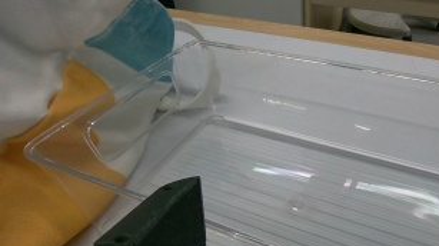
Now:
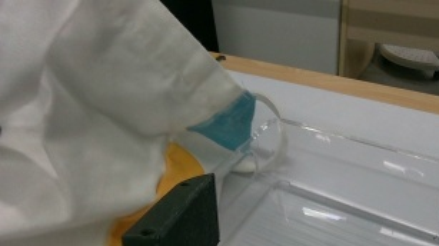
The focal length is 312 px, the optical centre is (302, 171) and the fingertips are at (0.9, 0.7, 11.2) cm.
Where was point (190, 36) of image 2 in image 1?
out of view
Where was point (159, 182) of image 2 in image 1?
[52, 98]
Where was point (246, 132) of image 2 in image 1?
[161, 53]
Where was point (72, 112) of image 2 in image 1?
out of view
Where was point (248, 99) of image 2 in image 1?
[148, 3]
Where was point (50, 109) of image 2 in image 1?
out of view
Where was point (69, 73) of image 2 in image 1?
out of view
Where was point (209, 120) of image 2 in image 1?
[107, 30]
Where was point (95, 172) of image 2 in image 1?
out of view
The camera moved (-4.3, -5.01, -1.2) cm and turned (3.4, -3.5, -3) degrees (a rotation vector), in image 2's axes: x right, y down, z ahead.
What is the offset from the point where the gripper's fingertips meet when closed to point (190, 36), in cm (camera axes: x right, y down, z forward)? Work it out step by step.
In image 1: out of view, so can't triangulate
Depth ≈ 19.7 cm
Right of the camera = (x − centre x) × depth ÷ focal length = (190 − 302) × 19.7 ÷ 312 = -7.1 cm
Down from the camera = (y − centre y) × depth ÷ focal length = (36 − 171) × 19.7 ÷ 312 = -8.5 cm
From the fingertips = (right, down, depth) − fingertips = (-7.1, -8.5, 19.7) − (0.9, 0.7, 11.2) = (-8.0, -9.2, 8.5) cm
Would the fingertips close on that exact spot? no
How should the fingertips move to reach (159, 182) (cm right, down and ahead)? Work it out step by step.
In image 1: (52, 98)
Lens distortion: small
Corrected for the turn = (52, 98) rotated by (-3.4, 3.5, 3) degrees = (88, 108)
Parallax in y = 108 − 182 = -74 px
Pixels from centre = 108 − 171 = -63 px
Depth = (focal length × move down − pixels from centre × move ahead) ÷ parallax = (312 × (-5.01) − (-63) × (-1.2)) ÷ (-74) = (-1563.12 − 75.6) ÷ (-74) = -1638.72 ÷ (-74) = 22.1 cm
Right of the camera = (x − centre x) × depth ÷ focal length = (159 − 302) × 22.1 ÷ 312 = -10.1 cm
Down from the camera = (y − centre y) × depth ÷ focal length = (182 − 171) × 22.1 ÷ 312 = 0.8 cm
From the fingertips = (right, down, depth) − fingertips = (-10.1, 0.8, 22.1) − (0.9, 0.7, 11.2) = (-11.0, 0.1, 10.9) cm
Would the fingertips close on that exact spot? no
